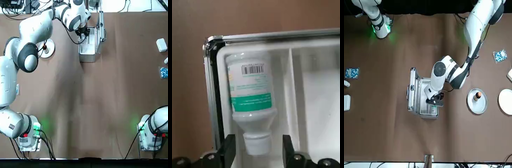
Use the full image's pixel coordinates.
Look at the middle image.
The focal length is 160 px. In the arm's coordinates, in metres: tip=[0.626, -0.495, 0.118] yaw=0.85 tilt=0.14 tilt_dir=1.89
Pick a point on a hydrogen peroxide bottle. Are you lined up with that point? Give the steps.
Hydrogen peroxide bottle: pixel (252, 87)
Spot straight below the gripper: (259, 142)
Gap right in the picture ~ -0.007 m
Gap up in the picture ~ 0.053 m
Picture right, in the arm's axes = (cos(yaw), sin(yaw)) = (cos(0.85), sin(0.85)) = (0.660, 0.751)
Picture up, in the arm's axes = (-sin(yaw), cos(yaw)) = (-0.751, 0.660)
Move = gap right * picture right + gap up * picture up = -0.007 * (0.660, 0.751) + 0.053 * (-0.751, 0.660) = (-0.044, 0.030) m
New position = tip + move = (0.626, -0.495) + (-0.044, 0.030) = (0.582, -0.465) m
Distance to move = sqrt((-0.044)**2 + 0.030**2) = 0.053 m
Lined up (within 0.02 m)? 0.053 >= 0.02, so no
